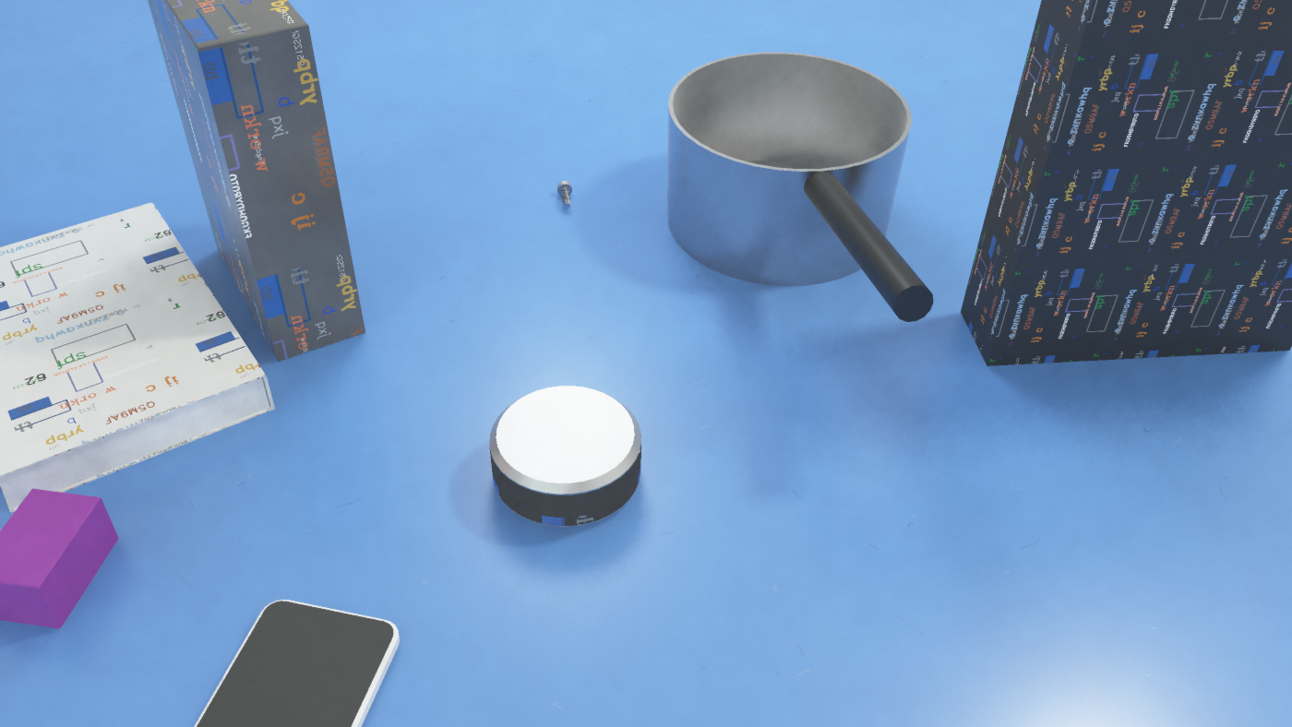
Query: Is it the block at <51, 555> or the bolt at <565, 193> that's closer to the camera? Reply in plain English.
Result: Closer: the block
Query: Is it the case that the book at <112, 353> is closer to the camera than pixel <811, 154>? (Y/N)
Result: Y
Query: Depth check: which is nearer the camera, pixel <203, 157> or pixel <207, 232>? Reply in plain English.
Result: Closer: pixel <203, 157>
